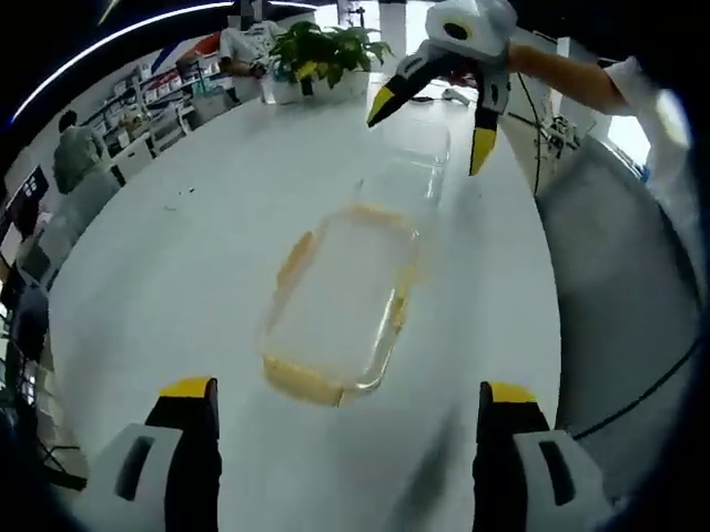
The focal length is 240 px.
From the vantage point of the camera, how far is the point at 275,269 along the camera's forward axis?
0.228 m

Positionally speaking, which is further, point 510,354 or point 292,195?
point 292,195

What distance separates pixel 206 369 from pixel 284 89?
0.930 metres

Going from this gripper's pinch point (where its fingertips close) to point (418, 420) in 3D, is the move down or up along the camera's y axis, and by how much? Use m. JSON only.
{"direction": "down", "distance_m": 0.056}

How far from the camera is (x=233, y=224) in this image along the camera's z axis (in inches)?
10.88

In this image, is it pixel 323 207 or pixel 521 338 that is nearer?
pixel 521 338

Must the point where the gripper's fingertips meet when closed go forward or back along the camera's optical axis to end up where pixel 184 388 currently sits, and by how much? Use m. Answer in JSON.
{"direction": "back", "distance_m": 0.050}

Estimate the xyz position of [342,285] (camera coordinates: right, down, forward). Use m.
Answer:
(-0.009, 0.010, 0.212)

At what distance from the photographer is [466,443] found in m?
0.125

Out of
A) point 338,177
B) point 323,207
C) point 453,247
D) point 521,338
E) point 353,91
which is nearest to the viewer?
point 521,338

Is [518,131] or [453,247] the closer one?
[453,247]

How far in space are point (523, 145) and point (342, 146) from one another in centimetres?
360.3

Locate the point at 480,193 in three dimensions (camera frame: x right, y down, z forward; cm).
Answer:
(19.1, -11.9, 29.4)

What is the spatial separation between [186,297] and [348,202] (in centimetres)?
22.5

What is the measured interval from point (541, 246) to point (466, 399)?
22.5cm

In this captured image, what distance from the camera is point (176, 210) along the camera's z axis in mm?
322

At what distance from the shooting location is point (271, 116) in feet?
1.958

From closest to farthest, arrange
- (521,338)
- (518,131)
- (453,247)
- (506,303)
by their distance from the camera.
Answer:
(521,338)
(506,303)
(453,247)
(518,131)

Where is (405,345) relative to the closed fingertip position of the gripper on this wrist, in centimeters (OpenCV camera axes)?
(4.5, 0.6, 5.3)

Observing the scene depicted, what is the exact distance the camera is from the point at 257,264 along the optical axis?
0.234 m

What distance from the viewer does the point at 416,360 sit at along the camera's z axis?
16.9 cm

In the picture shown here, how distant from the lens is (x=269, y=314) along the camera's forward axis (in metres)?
0.199

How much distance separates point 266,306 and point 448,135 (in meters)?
0.508

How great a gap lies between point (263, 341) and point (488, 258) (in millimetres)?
238

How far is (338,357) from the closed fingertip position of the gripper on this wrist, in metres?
0.052

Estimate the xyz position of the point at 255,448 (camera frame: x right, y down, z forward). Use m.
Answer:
(-0.073, 0.132, 0.131)

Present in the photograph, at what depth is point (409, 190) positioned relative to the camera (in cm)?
29.7
